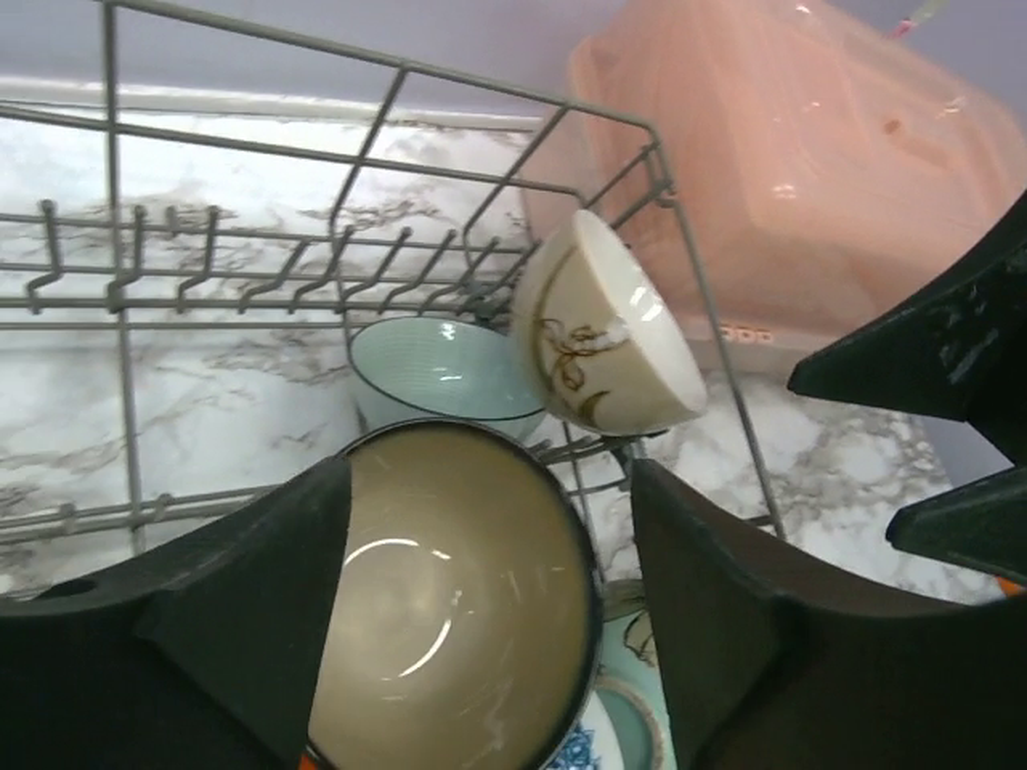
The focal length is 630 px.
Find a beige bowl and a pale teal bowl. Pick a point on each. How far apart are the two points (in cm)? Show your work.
Beige bowl: pixel (604, 352), depth ≈ 26.8 cm
Pale teal bowl: pixel (422, 368), depth ≈ 35.3 cm
Difference across the image ≈ 9.0 cm
Depth difference = 35.3 - 26.8 = 8.5 cm
Straight-line distance = sqrt(difference across the image^2 + depth difference^2) = sqrt(9.0^2 + 8.5^2) = 12.4 cm
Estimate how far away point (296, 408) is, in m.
0.366
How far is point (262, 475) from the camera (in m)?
0.344
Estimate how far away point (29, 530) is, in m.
0.285
